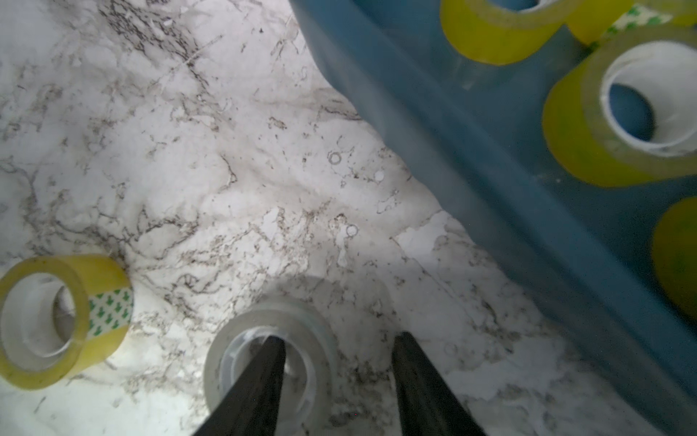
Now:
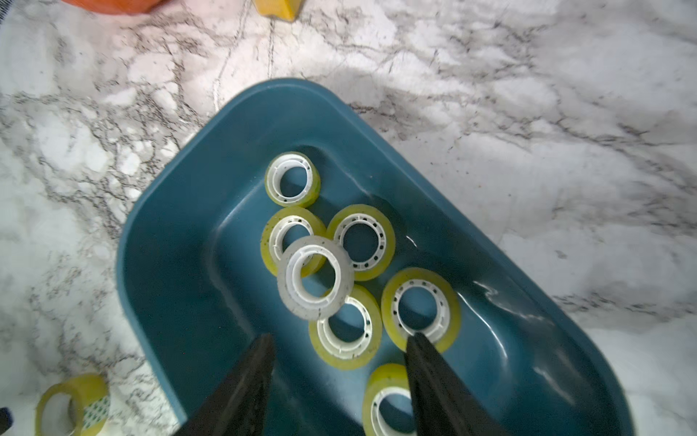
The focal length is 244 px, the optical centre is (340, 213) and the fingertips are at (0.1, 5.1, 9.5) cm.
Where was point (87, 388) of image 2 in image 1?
[90, 270]
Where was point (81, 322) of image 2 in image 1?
[69, 172]
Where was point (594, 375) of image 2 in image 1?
out of view
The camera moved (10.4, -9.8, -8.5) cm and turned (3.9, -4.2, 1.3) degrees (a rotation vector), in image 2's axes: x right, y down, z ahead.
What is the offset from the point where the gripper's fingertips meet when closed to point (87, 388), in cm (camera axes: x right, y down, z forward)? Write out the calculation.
Match in image 1: (90, 270)
Lens distortion: small, but non-square pixels can throw off triangulation
Depth ≈ 19.4 cm
Right of the camera ≈ -20.2 cm
Down from the camera ≈ 13.1 cm
From the fingertips = (right, down, depth) - fingertips = (-20.2, 13.1, 19.4) - (0.1, 5.1, 9.5) = (-20.3, 8.0, 9.9) cm
Between the fingers? no
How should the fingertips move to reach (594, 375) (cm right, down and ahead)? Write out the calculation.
Match in image 1: out of view, so can't triangulate
Depth ≈ 9.6 cm
Right of the camera ≈ 10.0 cm
Down from the camera ≈ 6.0 cm
From the fingertips = (right, down, depth) - fingertips = (10.0, 6.0, 9.6) - (0.1, 5.1, 9.5) = (9.9, 0.9, 0.1) cm
Between the fingers? no
